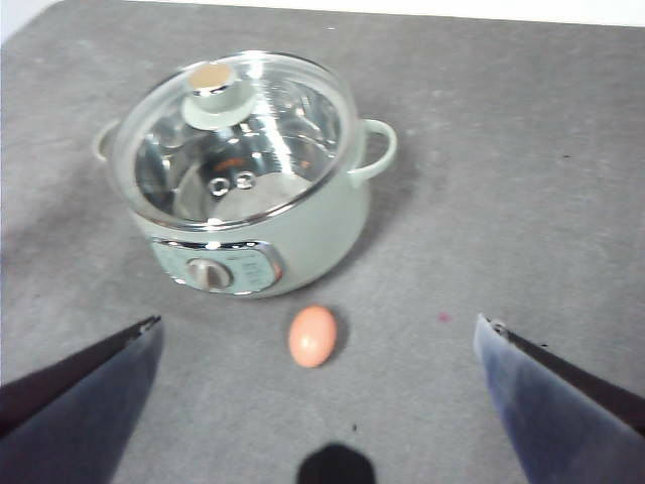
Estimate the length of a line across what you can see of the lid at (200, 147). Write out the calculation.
Physical span ~ 23.6 cm
Edge pixels: (110, 169), (355, 112)
Apparent span = sqrt((355 - 110)**2 + (169 - 112)**2) = 252 px
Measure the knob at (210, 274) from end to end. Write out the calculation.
Physical span ~ 3.6 cm
Edge pixels: (189, 274), (230, 274)
Apparent span = 230 - 189 = 41 px
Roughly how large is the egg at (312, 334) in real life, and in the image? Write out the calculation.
Physical span ~ 5.5 cm
Edge pixels: (312, 306), (312, 366)
Apparent span = 366 - 306 = 60 px
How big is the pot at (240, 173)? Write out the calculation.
Physical span ~ 23.7 cm
Edge pixels: (154, 252), (347, 89)
Apparent span = sqrt((347 - 154)**2 + (252 - 89)**2) = 253 px
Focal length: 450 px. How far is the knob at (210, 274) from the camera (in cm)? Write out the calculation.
Depth = focal length * physical span / apparent span = 450 * 3.6 / 41 = 39.5 cm
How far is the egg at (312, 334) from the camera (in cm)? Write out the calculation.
Depth = focal length * physical span / apparent span = 450 * 5.5 / 60 = 41.2 cm
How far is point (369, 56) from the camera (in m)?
0.687
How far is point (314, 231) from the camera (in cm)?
40.5
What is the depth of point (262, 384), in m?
0.425
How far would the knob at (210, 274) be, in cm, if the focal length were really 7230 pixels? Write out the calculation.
Depth = focal length * physical span / apparent span = 7230 * 3.6 / 41 = 634.8 cm
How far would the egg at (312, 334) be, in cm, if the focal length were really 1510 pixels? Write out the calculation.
Depth = focal length * physical span / apparent span = 1510 * 5.5 / 60 = 138.4 cm
